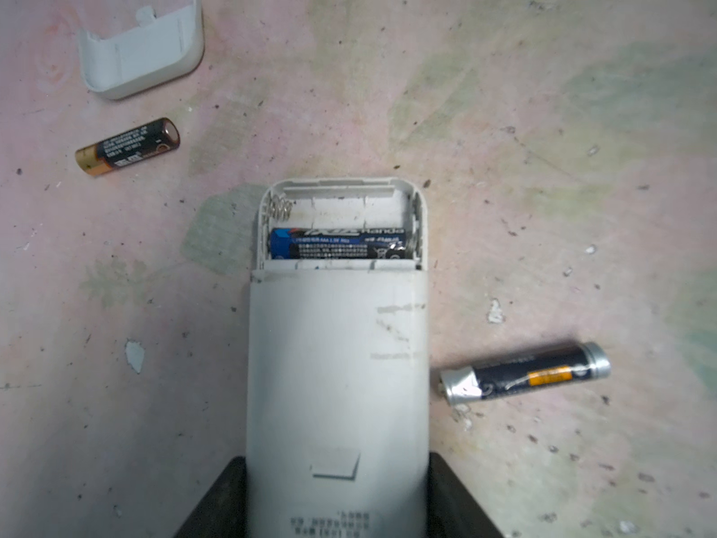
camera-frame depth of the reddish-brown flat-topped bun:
Not in the image.
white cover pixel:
x=142, y=48
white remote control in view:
Yes.
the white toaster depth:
Can't see any white toaster.
